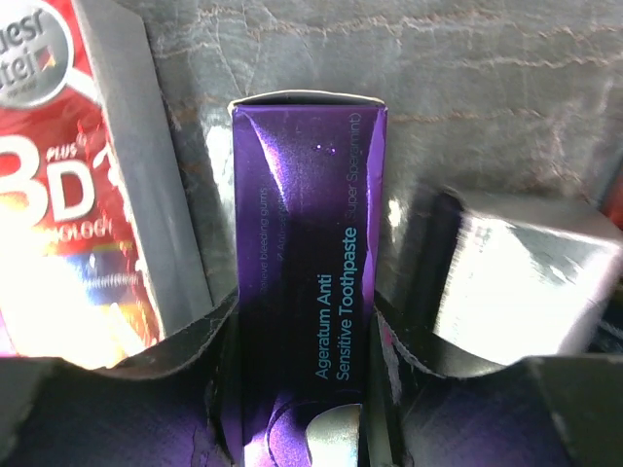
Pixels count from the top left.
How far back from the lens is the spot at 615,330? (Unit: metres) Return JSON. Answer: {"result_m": 0.121}
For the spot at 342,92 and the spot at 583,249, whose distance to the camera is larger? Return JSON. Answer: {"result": "spot at 342,92"}
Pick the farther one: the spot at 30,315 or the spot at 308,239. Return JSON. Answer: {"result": "spot at 30,315"}
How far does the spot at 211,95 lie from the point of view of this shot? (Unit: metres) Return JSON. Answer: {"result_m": 0.141}
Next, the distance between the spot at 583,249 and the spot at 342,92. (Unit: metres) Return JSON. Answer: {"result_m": 0.092}
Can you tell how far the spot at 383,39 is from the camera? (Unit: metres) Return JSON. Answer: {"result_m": 0.133}
